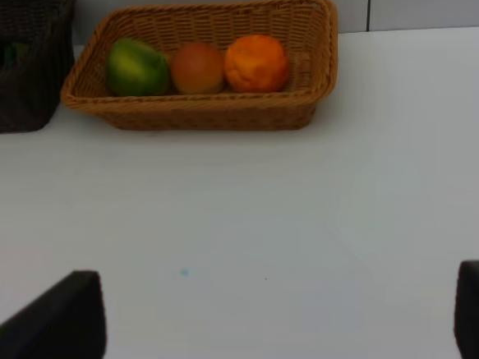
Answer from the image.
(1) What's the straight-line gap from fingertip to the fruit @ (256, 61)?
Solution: My estimate: 44.2 centimetres.
